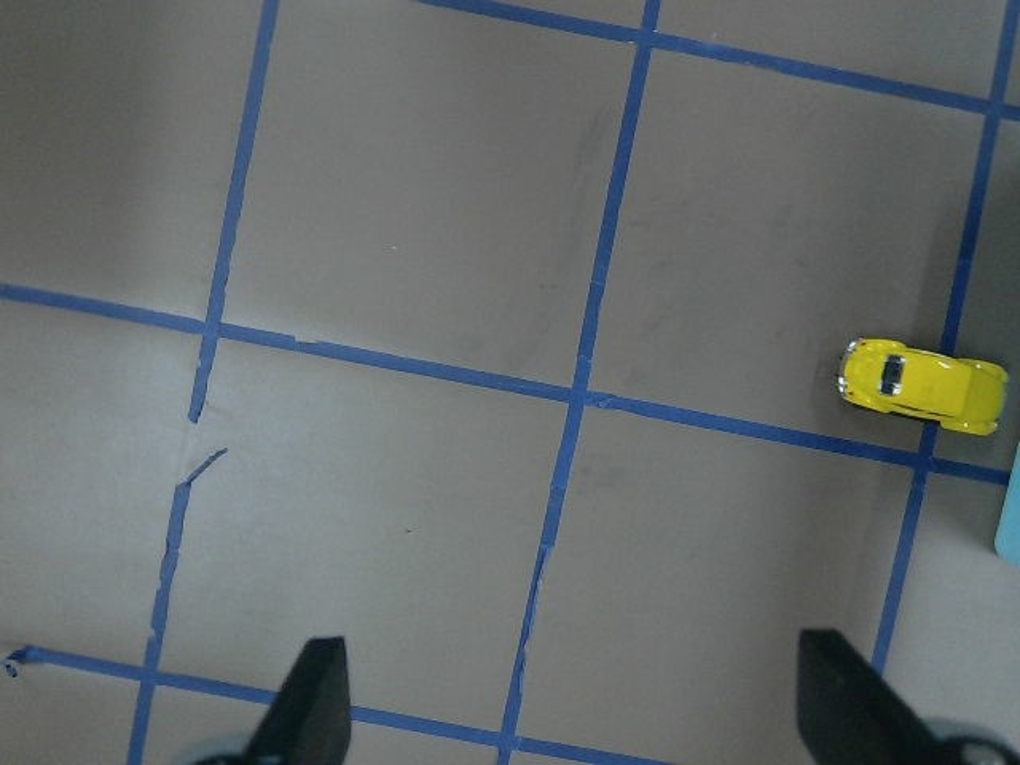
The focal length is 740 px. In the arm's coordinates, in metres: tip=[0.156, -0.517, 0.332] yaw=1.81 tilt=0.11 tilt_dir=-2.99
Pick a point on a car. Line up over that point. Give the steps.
Car: at (886, 375)
Where the gripper would land: (529, 477)
Offset right in the image ≈ 0.229 m
Offset up in the image ≈ 0.064 m
Image right, in the arm's axes = (cos(yaw), sin(yaw)) = (cos(1.81), sin(1.81)) = (-0.237, 0.972)
Image up, in the arm's axes = (-sin(yaw), cos(yaw)) = (-0.972, -0.237)
Move = offset right × image right + offset up × image up = 0.229 × (-0.237, 0.972) + 0.064 × (-0.972, -0.237) = (-0.116, 0.207) m
Target = tip + move = (0.156, -0.517) + (-0.116, 0.207) = (0.040, -0.310) m
Distance to move = √((-0.116)² + 0.207²) = 0.237 m
Lined up to begin with (within 0.02 m)? 0.237 ≥ 0.02, so no
